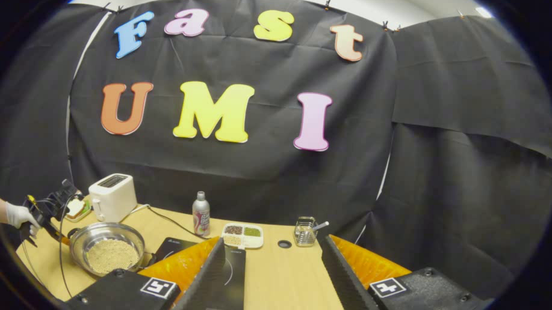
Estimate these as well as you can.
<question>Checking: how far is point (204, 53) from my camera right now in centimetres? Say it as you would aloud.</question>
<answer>Seventy-eight centimetres.</answer>
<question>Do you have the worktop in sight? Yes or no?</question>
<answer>Yes.</answer>
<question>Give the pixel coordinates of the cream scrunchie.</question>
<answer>Not visible.</answer>
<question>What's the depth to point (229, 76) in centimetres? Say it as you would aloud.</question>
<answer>Eighty-one centimetres.</answer>
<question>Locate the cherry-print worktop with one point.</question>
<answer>No cherry-print worktop visible.</answer>
